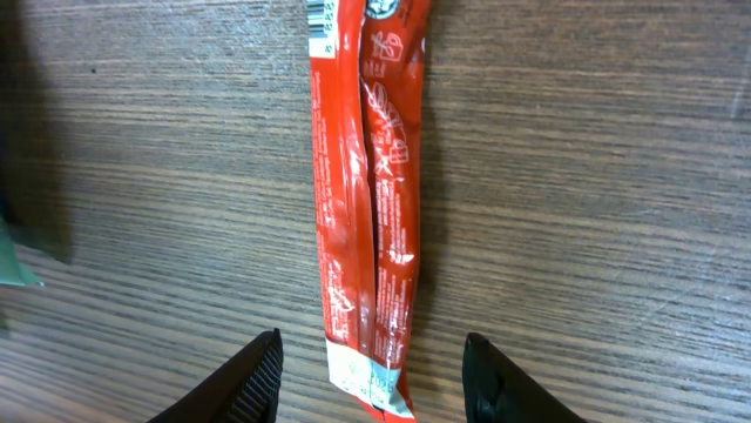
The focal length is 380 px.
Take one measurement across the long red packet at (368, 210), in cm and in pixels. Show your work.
Actual size ≈ 2.6 cm
Edges: (317, 210), (418, 210)
Size in pixels = 418 - 317 = 101 px
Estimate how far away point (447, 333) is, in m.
0.117
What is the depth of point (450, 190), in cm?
10.0
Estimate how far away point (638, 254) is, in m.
0.092
